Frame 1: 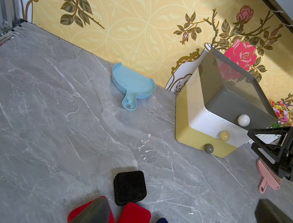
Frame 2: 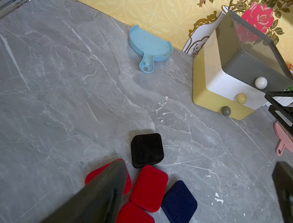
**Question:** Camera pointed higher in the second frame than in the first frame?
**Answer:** no

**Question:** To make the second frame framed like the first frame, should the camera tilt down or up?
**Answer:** up

